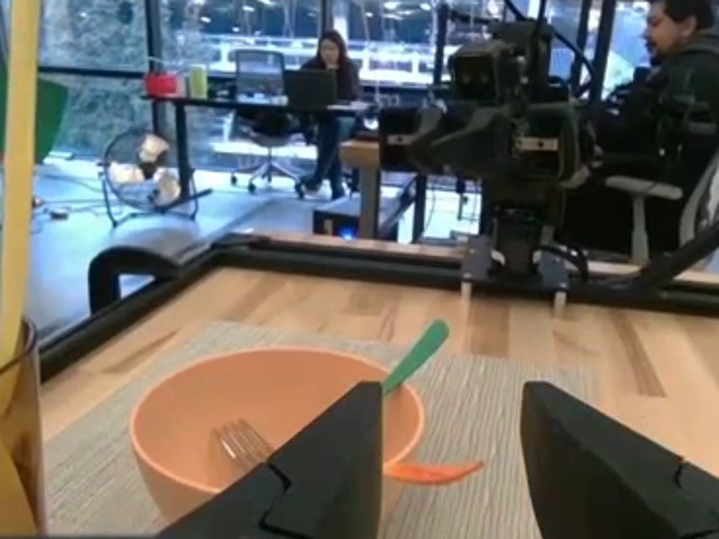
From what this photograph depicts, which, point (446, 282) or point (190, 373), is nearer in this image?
point (190, 373)

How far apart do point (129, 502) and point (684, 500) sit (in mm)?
359

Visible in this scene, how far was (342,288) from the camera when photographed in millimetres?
736

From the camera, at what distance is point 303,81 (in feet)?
13.73

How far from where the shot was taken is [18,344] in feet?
0.73

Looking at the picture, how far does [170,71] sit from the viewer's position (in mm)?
4513

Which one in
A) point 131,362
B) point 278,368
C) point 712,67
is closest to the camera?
point 278,368

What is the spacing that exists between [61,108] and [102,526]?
17.758ft

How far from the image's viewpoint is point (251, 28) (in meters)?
4.73

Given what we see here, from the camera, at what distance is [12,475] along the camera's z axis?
0.22m

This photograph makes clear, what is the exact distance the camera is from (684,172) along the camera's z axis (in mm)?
1859

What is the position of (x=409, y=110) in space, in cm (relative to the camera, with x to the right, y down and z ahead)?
(4.7, -14.7, 59.3)

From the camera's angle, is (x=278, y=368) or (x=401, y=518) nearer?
(x=401, y=518)

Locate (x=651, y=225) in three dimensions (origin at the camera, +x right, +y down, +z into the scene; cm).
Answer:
(93.9, -14.1, 198.2)

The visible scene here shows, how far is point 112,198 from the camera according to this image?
14.366 ft

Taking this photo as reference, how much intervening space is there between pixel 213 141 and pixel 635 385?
4.58 m

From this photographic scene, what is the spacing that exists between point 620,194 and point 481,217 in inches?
58.41

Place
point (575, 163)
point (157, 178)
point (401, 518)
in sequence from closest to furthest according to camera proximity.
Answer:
point (401, 518) → point (575, 163) → point (157, 178)

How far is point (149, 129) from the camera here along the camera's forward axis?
4.57m

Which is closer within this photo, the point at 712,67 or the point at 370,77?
the point at 712,67

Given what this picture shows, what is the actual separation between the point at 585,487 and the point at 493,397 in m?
0.43

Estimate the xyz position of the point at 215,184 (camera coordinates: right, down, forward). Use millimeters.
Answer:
(-1062, -628, 4843)

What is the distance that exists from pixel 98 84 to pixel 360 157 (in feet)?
12.22
